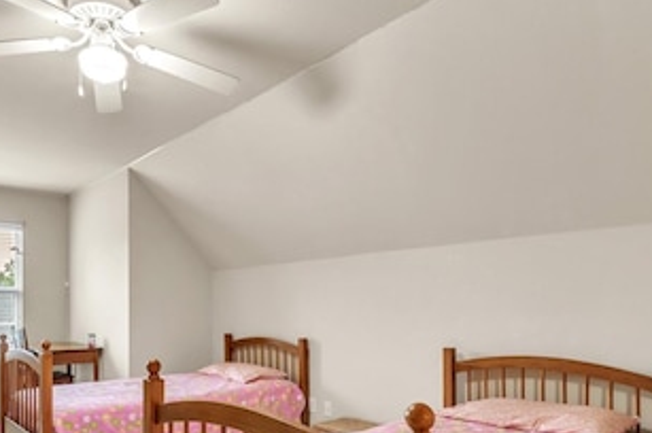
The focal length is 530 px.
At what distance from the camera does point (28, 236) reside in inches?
216

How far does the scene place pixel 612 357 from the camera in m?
2.96

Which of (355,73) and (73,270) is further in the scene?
(73,270)

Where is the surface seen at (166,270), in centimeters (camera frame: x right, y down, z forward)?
(-155, 53, 489)

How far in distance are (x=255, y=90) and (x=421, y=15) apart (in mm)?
1100

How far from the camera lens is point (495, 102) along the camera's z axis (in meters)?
2.83

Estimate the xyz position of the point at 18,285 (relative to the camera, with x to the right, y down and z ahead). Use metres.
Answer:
(-3.42, 0.75, 5.35)

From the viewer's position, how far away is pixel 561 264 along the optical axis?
3225 mm

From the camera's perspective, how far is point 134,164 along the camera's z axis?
4.62m

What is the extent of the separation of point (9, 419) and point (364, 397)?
262 centimetres

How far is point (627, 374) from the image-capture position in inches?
112

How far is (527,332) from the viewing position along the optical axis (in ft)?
10.7

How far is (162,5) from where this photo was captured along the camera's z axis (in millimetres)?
1922

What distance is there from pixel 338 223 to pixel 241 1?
1.90m

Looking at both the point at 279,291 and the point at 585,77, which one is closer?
the point at 585,77

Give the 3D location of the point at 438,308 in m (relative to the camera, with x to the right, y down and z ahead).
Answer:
(0.72, 0.64, 3.65)

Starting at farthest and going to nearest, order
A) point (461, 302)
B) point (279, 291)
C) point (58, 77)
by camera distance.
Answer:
1. point (279, 291)
2. point (461, 302)
3. point (58, 77)

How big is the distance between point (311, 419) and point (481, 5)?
3101 millimetres

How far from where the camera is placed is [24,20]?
240 cm

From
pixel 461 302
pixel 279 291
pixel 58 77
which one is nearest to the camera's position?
pixel 58 77

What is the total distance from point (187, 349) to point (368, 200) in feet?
8.14

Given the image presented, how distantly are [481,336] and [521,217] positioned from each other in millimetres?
752

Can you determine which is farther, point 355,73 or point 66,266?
point 66,266
